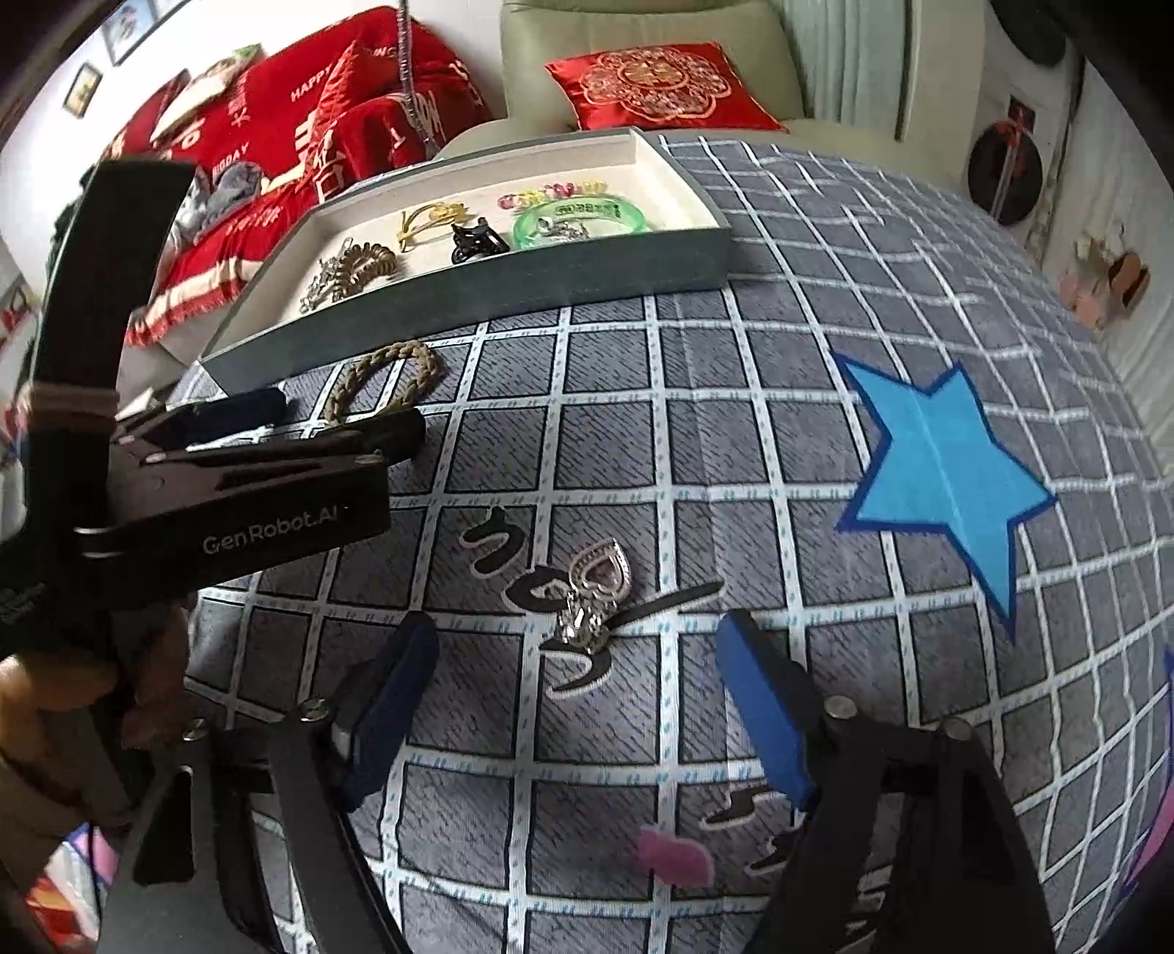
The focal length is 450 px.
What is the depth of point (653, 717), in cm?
11.2
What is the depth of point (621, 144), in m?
0.28
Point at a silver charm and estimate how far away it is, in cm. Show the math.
Position in the image: (593, 597)
Edges: (569, 646), (616, 541)
Size in the image = √((616 - 569)² + (646 - 541)²) = 115 px
Real size ≈ 3.4 cm
Distance from the camera = focal length · real size / size in the image = 450 · 3.4 / 115 = 13.3 cm
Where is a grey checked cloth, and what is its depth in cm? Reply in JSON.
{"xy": [698, 428], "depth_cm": 15.7}
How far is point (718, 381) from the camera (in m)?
0.17
